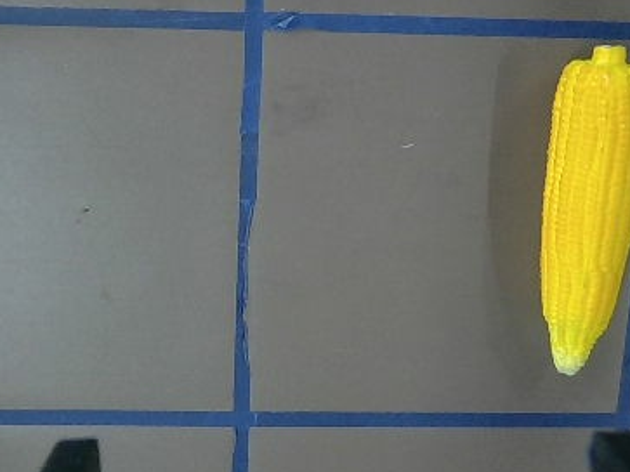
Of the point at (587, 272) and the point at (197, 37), the point at (197, 37) is lower.
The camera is 17.8 in above the work surface.
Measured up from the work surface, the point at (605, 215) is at 1.9 in.
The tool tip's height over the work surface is 12.1 in.
